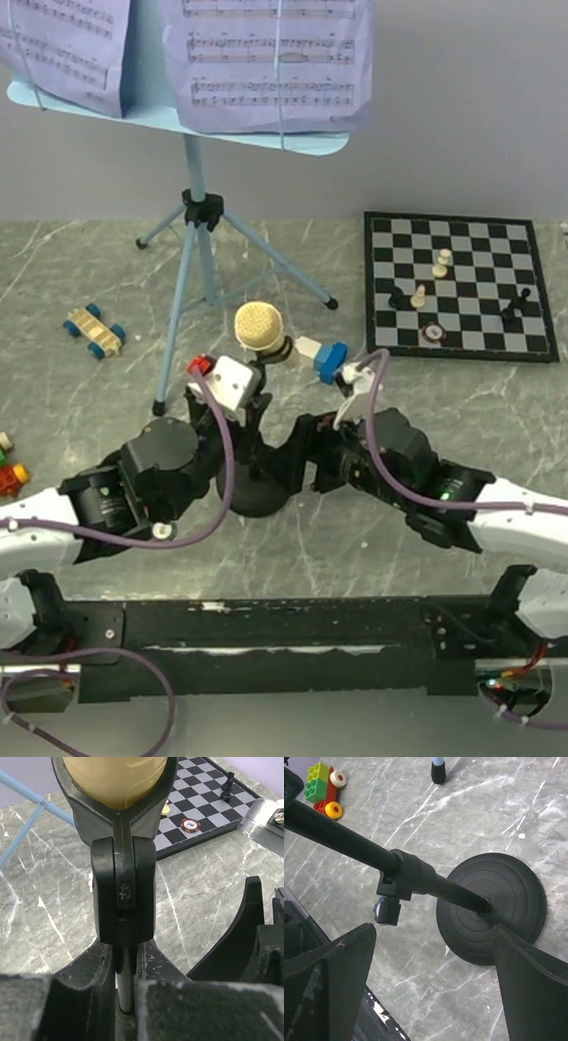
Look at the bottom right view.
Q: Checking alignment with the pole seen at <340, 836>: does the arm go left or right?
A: left
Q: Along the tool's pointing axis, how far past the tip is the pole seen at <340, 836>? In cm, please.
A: 1.2 centimetres
